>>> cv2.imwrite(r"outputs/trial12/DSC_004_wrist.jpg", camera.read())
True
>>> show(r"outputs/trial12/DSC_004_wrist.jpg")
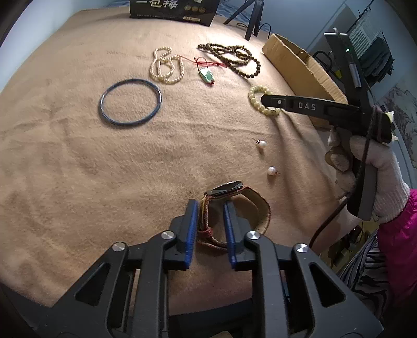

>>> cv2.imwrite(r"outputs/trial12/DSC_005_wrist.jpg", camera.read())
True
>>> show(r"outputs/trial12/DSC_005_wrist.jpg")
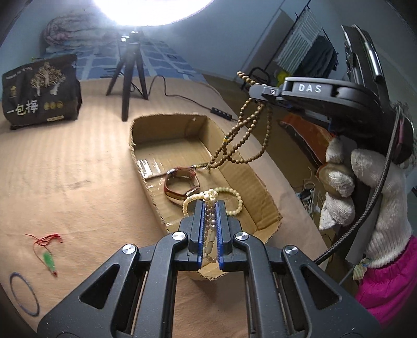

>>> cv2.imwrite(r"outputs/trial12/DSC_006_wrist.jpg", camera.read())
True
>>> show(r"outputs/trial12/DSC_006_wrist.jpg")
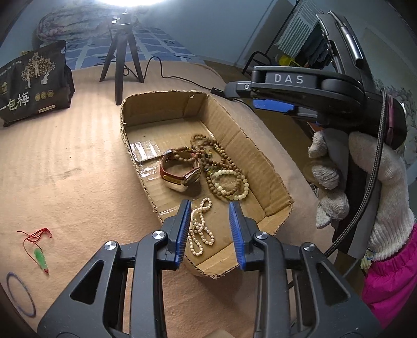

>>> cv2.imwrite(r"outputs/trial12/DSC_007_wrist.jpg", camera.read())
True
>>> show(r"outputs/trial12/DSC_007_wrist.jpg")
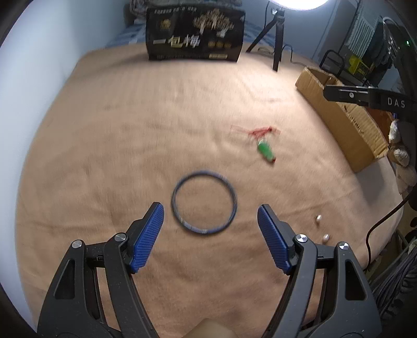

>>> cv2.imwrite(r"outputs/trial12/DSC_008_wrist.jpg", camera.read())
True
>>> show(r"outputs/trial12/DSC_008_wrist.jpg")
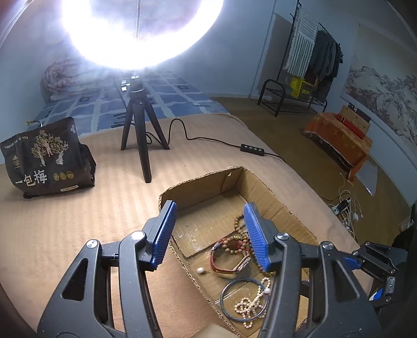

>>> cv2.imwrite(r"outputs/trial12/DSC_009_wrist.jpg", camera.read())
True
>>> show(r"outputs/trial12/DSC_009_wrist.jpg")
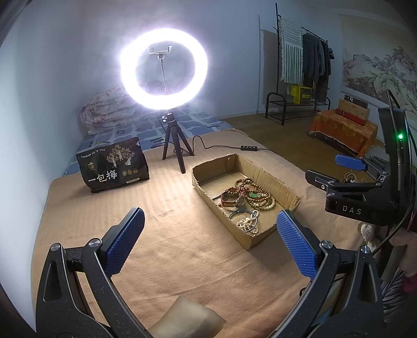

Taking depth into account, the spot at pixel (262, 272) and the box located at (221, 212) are 15.4 centimeters apart.
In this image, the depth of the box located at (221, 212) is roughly 31.3 centimeters.
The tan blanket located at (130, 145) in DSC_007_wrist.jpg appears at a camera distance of 19.0 centimeters.
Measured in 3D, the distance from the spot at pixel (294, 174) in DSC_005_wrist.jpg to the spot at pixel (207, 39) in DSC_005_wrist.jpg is 158.6 centimeters.
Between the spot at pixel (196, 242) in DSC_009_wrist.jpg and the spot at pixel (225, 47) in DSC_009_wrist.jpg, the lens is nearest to the spot at pixel (196, 242) in DSC_009_wrist.jpg.
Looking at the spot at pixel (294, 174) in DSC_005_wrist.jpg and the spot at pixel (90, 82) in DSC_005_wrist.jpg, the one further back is the spot at pixel (294, 174) in DSC_005_wrist.jpg.
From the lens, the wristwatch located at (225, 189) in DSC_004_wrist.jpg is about 12.0 centimeters away.
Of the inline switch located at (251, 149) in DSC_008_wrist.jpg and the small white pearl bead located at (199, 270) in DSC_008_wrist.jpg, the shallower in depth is the small white pearl bead.
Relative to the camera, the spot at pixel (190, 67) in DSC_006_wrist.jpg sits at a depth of 51.7 centimeters.
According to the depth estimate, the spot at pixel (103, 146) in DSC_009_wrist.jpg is 41.8 centimeters from the camera.
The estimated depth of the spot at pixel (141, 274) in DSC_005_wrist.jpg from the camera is 5.9 centimeters.
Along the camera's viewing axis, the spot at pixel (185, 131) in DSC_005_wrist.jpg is 33.2 centimeters out.
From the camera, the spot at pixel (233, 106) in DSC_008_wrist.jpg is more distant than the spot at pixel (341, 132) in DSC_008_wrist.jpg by 56.8 centimeters.
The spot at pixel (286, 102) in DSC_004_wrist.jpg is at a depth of 15.0 centimeters.
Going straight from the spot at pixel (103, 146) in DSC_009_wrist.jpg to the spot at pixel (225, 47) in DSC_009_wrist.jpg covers 184.8 centimeters.
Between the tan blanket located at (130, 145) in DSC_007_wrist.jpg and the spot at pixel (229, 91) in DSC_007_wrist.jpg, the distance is 19.6 centimeters.
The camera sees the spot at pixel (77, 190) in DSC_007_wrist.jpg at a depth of 14.9 centimeters.
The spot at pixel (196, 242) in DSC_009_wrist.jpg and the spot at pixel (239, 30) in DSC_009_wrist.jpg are 223.2 centimeters apart.
